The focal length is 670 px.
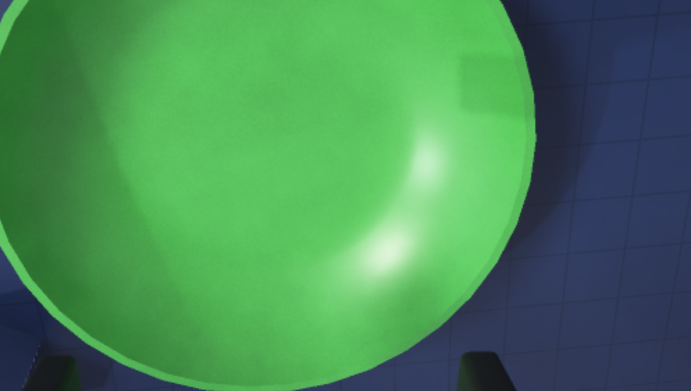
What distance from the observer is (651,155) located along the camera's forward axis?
257mm

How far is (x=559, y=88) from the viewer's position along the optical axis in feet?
0.79

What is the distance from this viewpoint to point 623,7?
0.23m

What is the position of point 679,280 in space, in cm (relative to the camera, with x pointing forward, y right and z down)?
(28.4, 13.3, 3.3)

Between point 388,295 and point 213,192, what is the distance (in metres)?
0.07

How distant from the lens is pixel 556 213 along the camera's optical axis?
0.26 metres

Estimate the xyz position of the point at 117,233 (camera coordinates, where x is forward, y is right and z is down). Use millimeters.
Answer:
(226, -79, 13)

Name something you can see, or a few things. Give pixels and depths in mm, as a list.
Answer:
- bowl (255, 131): 226 mm

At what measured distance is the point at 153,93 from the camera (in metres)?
0.21

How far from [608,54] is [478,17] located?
0.224ft

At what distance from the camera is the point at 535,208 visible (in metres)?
0.26

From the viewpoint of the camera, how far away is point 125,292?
8.92 inches

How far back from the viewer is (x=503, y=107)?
209mm
